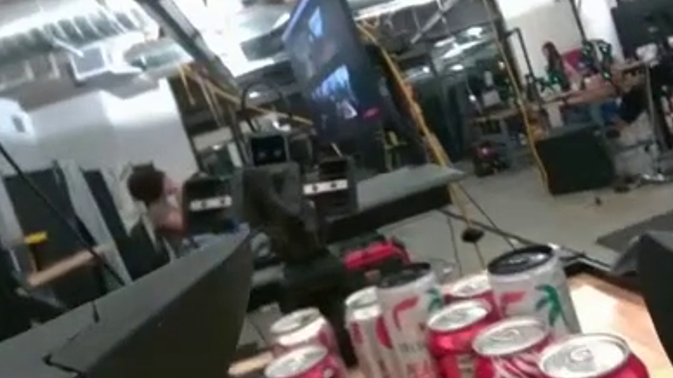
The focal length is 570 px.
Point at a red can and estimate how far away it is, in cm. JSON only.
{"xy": [300, 328], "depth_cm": 57.0}
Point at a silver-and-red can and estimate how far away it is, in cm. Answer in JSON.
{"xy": [594, 370], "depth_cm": 31.9}
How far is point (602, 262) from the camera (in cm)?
76.5
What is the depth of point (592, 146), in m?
4.814
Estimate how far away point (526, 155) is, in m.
5.438
